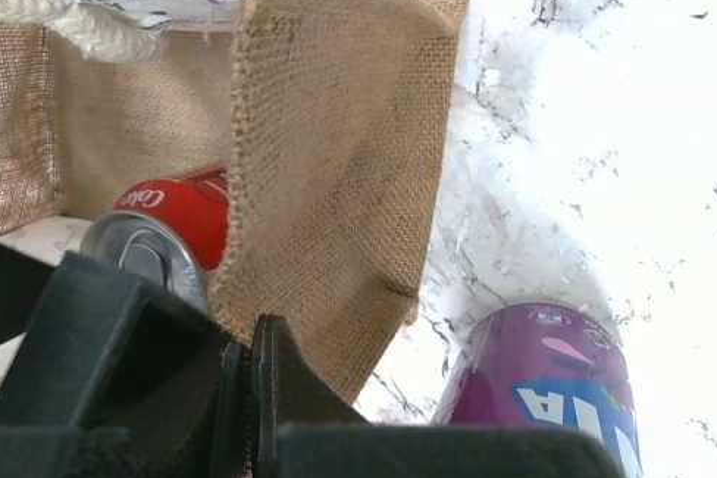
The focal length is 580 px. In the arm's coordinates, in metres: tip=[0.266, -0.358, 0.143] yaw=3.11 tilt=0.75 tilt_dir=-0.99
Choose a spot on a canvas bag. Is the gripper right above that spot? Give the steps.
Canvas bag: pixel (8, 91)
Going straight down, the gripper lands at: (314, 287)
Gap right in the image ~ -0.195 m
Gap up in the image ~ 0.059 m
Image right, in the arm's axes = (cos(yaw), sin(yaw)) = (cos(3.11), sin(3.11)) = (-1.000, 0.032)
Image up, in the arm's axes = (-sin(yaw), cos(yaw)) = (-0.032, -1.000)
Move = gap right * image right + gap up * image up = -0.195 * (-1.000, 0.032) + 0.059 * (-0.032, -1.000) = (0.193, -0.065) m
Goal = tip + move = (0.266, -0.358) + (0.193, -0.065) = (0.459, -0.423) m
Distance to move = sqrt(0.193**2 + (-0.065)**2) = 0.204 m
Lined up (within 0.02 m)? 0.204 >= 0.02, so no
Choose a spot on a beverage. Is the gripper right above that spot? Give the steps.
Beverage: pixel (537, 364)
Going straight down, the gripper lands at: (314, 287)
Gap right in the image ~ 0.065 m
Gap up in the image ~ -0.024 m
Image right, in the arm's axes = (cos(yaw), sin(yaw)) = (cos(3.11), sin(3.11)) = (-1.000, 0.032)
Image up, in the arm's axes = (-sin(yaw), cos(yaw)) = (-0.032, -1.000)
Move = gap right * image right + gap up * image up = 0.065 * (-1.000, 0.032) + (-0.024) * (-0.032, -1.000) = (-0.064, 0.026) m
Goal = tip + move = (0.266, -0.358) + (-0.064, 0.026) = (0.202, -0.332) m
Distance to move = sqrt((-0.064)**2 + 0.026**2) = 0.069 m
Lined up (within 0.02 m)? 0.069 >= 0.02, so no
